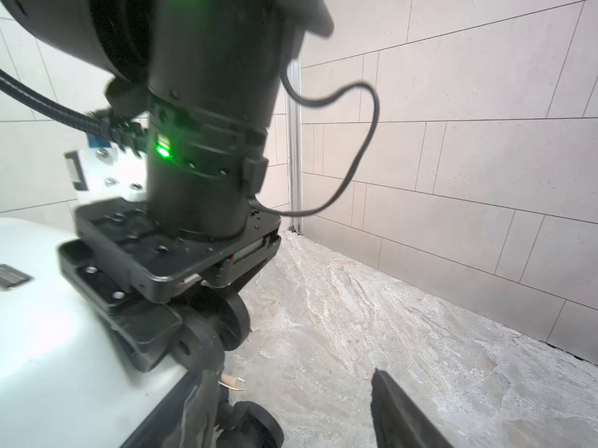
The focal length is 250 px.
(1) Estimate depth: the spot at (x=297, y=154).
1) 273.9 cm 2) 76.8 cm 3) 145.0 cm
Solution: 2) 76.8 cm
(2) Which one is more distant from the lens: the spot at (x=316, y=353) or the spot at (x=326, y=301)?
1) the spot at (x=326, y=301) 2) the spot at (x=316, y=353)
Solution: 1) the spot at (x=326, y=301)
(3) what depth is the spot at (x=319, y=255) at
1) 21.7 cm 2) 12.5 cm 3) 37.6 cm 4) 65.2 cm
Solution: 4) 65.2 cm
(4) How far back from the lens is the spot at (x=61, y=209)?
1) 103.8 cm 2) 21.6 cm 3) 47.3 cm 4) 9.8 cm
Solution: 3) 47.3 cm
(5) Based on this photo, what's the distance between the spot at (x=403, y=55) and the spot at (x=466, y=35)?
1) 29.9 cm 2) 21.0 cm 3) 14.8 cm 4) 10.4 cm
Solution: 4) 10.4 cm
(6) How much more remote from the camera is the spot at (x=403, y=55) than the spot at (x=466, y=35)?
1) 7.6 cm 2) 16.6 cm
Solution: 1) 7.6 cm
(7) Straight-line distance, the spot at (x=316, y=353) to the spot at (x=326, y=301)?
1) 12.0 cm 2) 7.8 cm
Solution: 1) 12.0 cm
